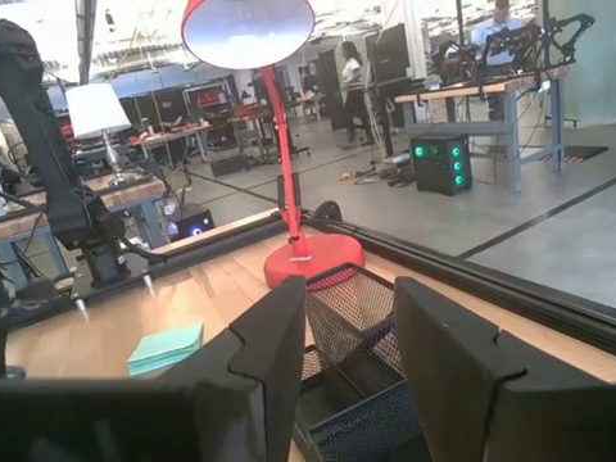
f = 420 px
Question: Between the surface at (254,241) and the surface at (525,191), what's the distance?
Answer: 2.89 m

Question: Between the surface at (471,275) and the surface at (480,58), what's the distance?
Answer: 3.21 m

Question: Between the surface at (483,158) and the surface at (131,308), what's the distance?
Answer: 3.64 m

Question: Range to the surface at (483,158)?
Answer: 3.68 m

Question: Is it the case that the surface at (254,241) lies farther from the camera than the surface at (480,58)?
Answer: No

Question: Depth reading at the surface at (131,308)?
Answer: 0.63 m

